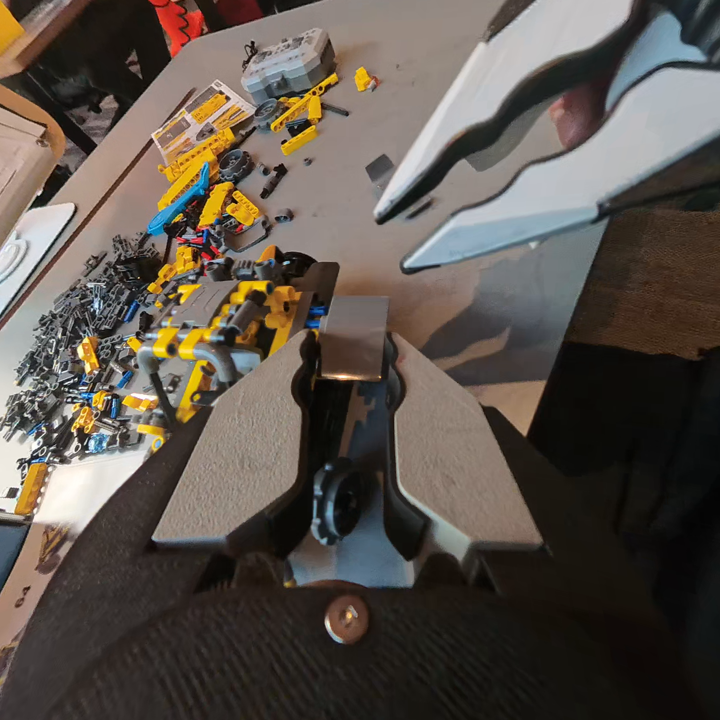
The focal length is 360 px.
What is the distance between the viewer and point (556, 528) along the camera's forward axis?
6.6 centimetres

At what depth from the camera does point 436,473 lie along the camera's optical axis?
0.08m

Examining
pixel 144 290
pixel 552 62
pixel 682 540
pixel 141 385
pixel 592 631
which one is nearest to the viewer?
pixel 592 631

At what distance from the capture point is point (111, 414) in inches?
11.17

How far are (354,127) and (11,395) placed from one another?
1.386 feet

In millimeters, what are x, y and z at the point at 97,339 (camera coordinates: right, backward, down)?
(-252, -336, -19)

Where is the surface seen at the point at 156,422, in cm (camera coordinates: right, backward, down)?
(-10.4, -17.9, 3.2)

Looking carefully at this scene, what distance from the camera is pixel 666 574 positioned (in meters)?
0.20

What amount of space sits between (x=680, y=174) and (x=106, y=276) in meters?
0.44

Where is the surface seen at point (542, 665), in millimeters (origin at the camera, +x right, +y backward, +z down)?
(23, -45, 39)

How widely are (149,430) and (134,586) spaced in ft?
0.47

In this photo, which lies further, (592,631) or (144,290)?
(144,290)

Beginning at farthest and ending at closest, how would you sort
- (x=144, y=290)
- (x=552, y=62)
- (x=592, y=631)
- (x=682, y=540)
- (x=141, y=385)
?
(x=144, y=290)
(x=141, y=385)
(x=682, y=540)
(x=552, y=62)
(x=592, y=631)

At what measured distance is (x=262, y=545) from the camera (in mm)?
65

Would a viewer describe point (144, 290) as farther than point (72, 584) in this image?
Yes

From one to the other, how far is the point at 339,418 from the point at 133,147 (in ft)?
1.91

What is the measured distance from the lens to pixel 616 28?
0.11m

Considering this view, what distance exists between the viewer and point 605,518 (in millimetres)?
237

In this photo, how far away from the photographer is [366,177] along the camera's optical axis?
306 millimetres

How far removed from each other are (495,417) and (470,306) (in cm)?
13.7

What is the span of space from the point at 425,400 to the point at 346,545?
0.396 feet

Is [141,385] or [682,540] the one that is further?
[141,385]

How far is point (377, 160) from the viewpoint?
0.28 metres
